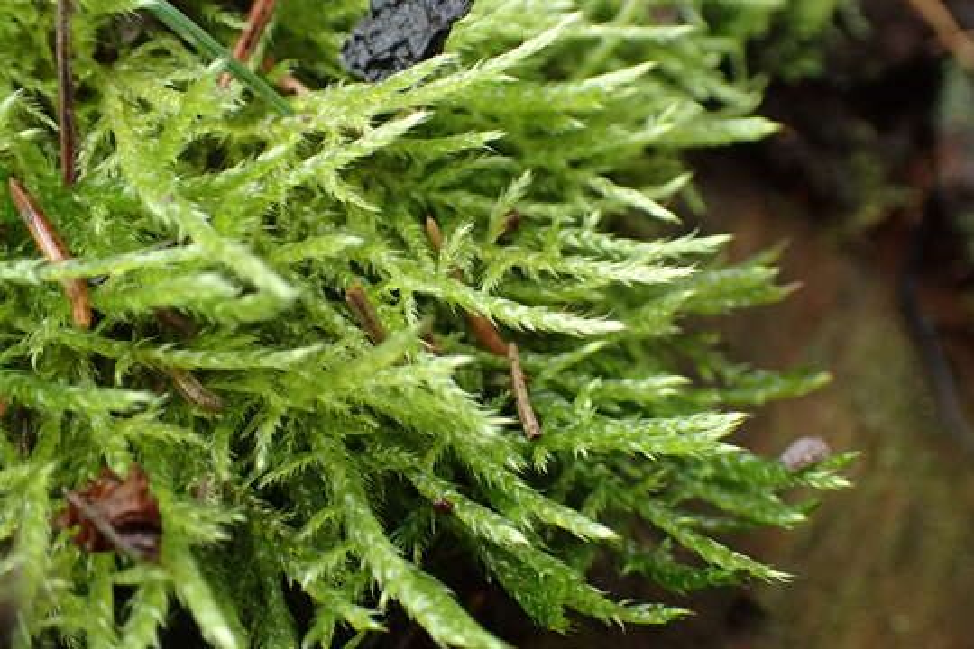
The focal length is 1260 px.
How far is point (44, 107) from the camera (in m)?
0.091
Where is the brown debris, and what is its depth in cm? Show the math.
Location: (53, 251)
Edges: (13, 179), (91, 325)
Span in the image = √((91 − 13)² + (325 − 179)²) = 166 px
Actual span ≈ 1.1 cm
Depth = focal length × actual span ÷ span in the image = 1260 × 1.1 ÷ 166 = 8.3 cm
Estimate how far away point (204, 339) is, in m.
0.084
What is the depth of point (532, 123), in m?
0.100
